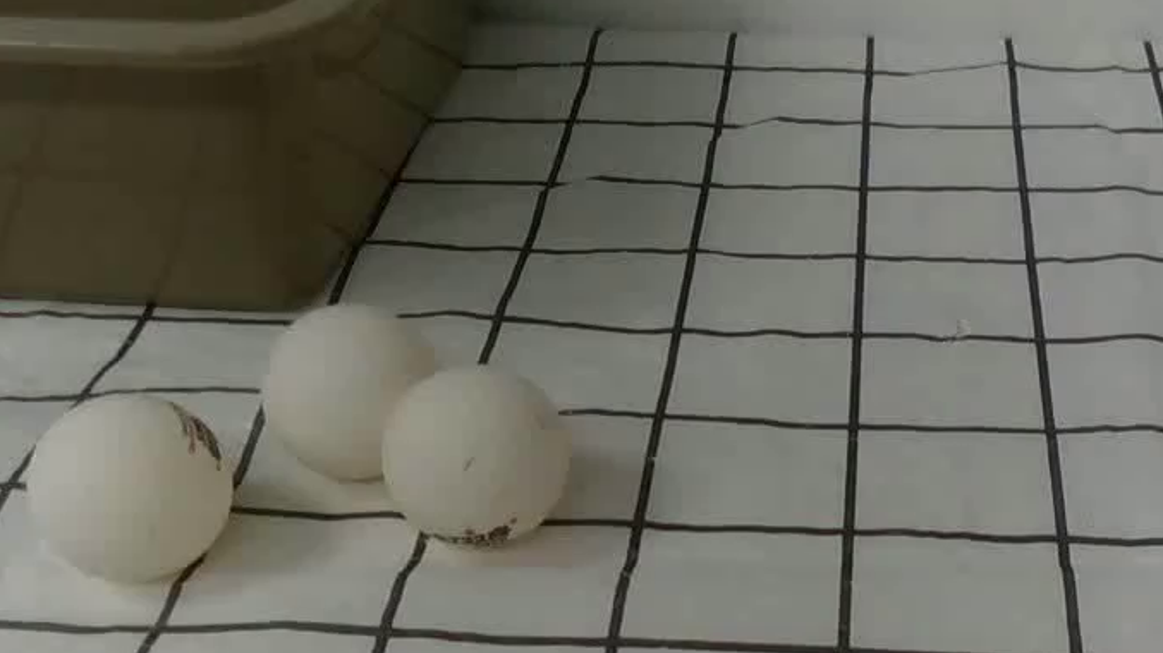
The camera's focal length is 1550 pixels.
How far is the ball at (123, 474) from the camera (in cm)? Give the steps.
Physical span ≈ 3.9 cm
Endpoints: (98, 400), (158, 577)
Span in the image = √((158 - 98)² + (577 - 400)²) = 187 px
Depth = focal length · physical span / span in the image = 1550 · 3.9 / 187 = 32.3 cm
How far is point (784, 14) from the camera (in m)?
0.556
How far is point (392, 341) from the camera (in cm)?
35.2
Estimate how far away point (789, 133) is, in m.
0.502
